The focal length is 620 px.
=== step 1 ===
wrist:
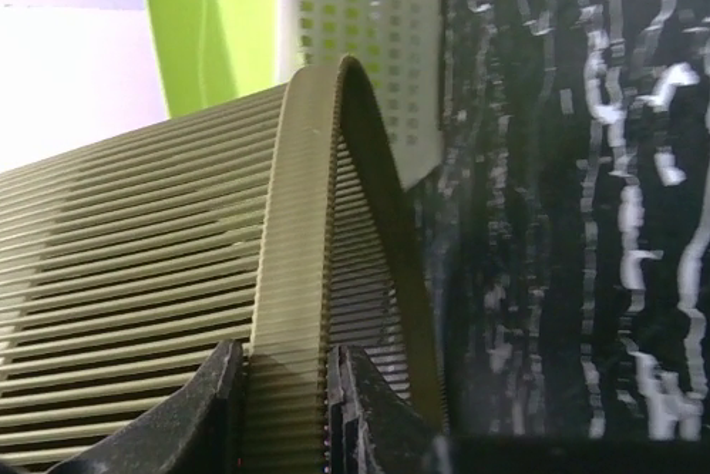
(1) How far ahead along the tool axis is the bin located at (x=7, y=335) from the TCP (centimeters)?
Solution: 2.3 centimetres
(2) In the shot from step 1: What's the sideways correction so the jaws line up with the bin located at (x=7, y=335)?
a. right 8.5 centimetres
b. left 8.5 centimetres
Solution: b
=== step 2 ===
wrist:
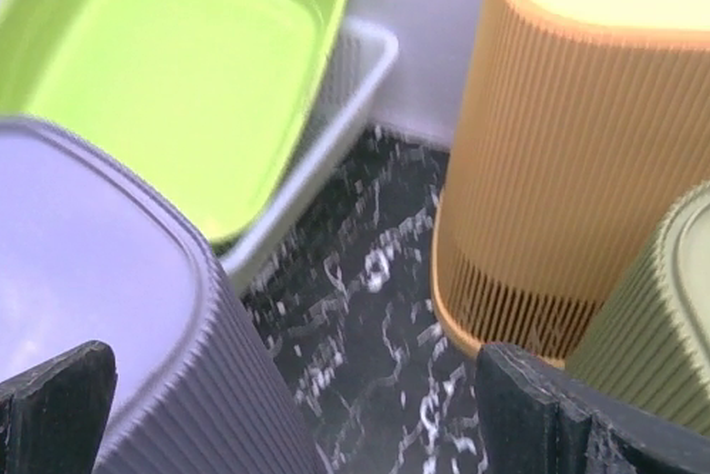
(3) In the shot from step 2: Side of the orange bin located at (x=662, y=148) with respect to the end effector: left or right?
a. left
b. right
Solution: b
